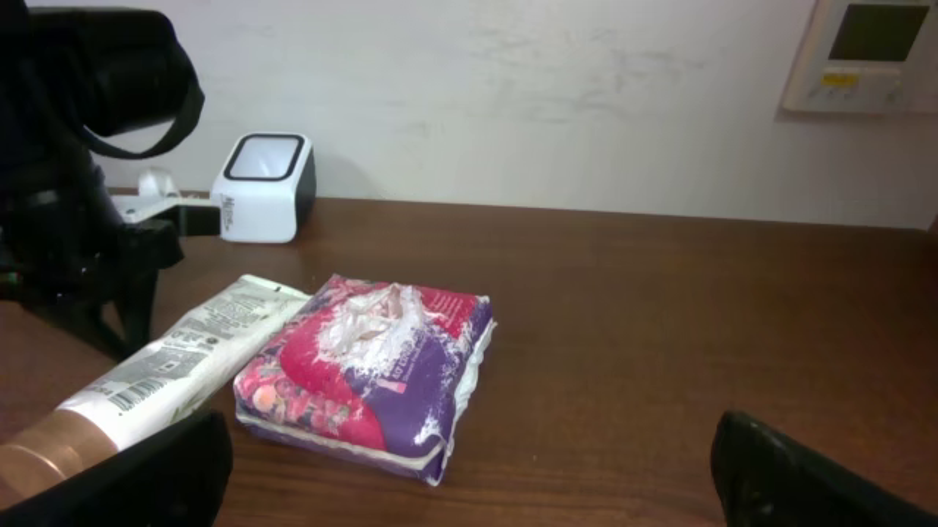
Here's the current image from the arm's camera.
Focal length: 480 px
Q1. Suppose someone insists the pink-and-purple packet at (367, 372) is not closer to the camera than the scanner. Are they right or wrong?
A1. wrong

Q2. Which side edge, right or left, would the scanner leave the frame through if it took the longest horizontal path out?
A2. right

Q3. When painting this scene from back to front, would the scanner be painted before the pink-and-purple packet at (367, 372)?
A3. yes

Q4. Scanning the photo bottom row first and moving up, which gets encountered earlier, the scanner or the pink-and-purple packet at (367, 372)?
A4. the pink-and-purple packet

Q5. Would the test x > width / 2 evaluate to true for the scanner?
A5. no

